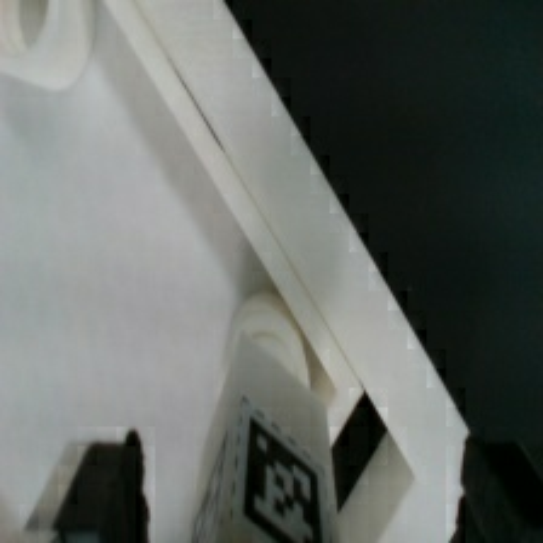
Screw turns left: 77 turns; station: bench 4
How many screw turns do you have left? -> 77 turns
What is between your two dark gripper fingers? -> A white piece with a black-and-white square marker
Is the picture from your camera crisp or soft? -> It is soft and a bit blurry, with little fine detail.
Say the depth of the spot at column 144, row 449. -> 161 mm
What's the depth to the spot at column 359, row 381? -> 138 mm
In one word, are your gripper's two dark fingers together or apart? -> Apart
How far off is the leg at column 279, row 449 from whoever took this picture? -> 96 mm
